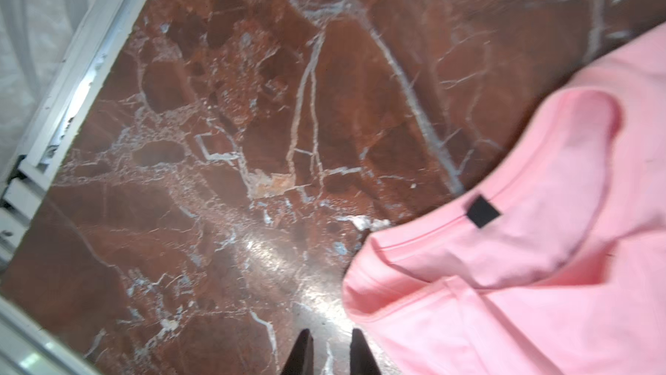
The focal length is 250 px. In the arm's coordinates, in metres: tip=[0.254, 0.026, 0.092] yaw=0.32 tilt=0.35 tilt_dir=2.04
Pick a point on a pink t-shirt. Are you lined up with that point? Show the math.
Pink t-shirt: at (528, 315)
Where the gripper would land: (334, 261)
Offset right in the image ≈ 0.135 m
Offset up in the image ≈ -0.032 m
Image right, in the arm's axes = (cos(yaw), sin(yaw)) = (cos(0.32), sin(0.32)) = (0.949, 0.315)
Image up, in the arm's axes = (-sin(yaw), cos(yaw)) = (-0.315, 0.949)
Move = offset right * image right + offset up * image up = 0.135 * (0.949, 0.315) + (-0.032) * (-0.315, 0.949) = (0.138, 0.012) m
Target = tip + move = (0.254, 0.026) + (0.138, 0.012) = (0.392, 0.038) m
Length of the move = sqrt(0.138^2 + 0.012^2) = 0.139 m
Lined up (within 0.02 m)? 0.139 >= 0.02, so no
